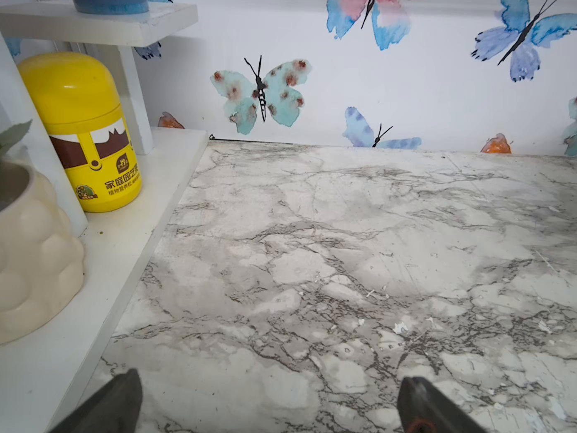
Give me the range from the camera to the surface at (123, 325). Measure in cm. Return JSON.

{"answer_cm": 19.6}

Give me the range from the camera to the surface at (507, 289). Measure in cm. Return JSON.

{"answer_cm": 26.3}

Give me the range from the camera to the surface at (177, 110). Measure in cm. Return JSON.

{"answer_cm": 45.1}

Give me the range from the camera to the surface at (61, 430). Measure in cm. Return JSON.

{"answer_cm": 6.3}

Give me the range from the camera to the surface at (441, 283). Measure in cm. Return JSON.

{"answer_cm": 26.1}

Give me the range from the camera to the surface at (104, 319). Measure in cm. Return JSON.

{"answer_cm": 18.3}

